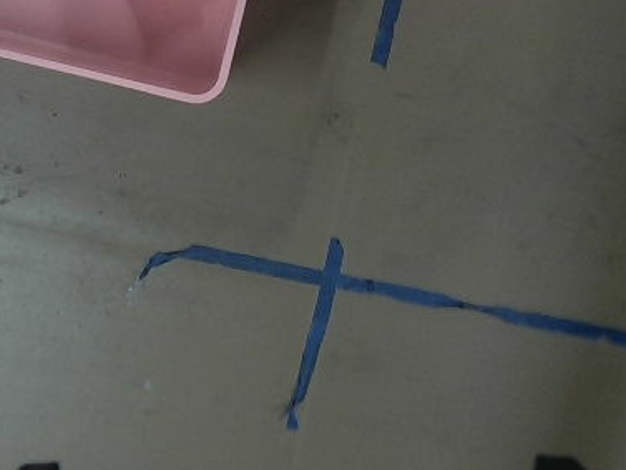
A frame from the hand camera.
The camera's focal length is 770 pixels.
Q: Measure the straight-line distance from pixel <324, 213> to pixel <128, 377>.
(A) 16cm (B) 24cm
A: (A) 16cm
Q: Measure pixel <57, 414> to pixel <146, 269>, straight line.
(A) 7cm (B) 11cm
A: (B) 11cm
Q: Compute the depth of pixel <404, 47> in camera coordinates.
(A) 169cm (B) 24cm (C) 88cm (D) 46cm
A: (D) 46cm
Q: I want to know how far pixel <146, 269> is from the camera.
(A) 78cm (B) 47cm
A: (B) 47cm
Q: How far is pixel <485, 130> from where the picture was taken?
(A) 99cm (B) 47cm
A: (B) 47cm
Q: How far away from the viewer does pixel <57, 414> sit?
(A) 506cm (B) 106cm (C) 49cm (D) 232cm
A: (C) 49cm
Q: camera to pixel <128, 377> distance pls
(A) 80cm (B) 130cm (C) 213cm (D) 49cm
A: (D) 49cm
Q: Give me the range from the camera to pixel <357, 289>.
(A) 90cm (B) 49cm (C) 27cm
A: (B) 49cm
